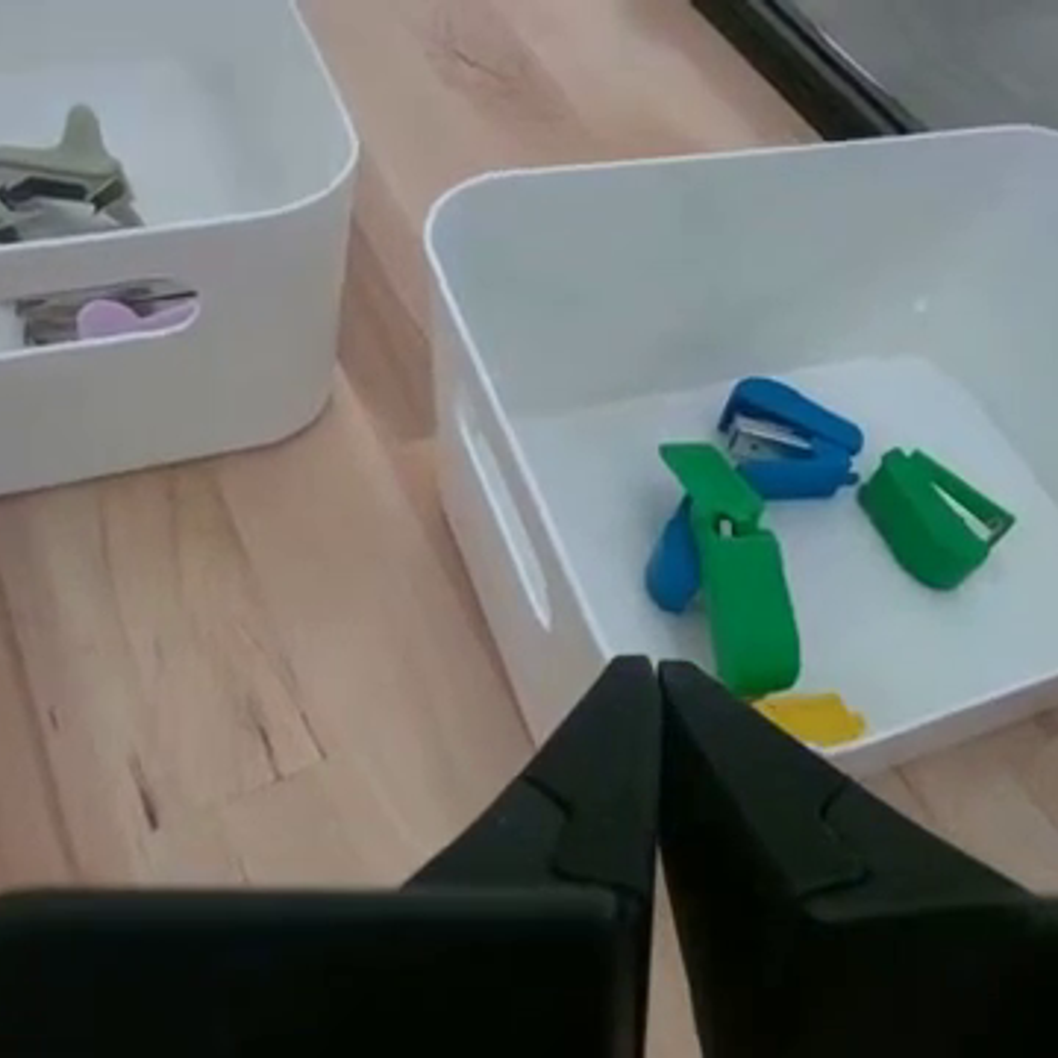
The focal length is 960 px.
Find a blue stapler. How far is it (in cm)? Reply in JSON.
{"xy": [794, 445], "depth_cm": 26.7}
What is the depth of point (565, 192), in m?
0.218
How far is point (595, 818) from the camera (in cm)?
6.8
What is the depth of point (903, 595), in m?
0.263
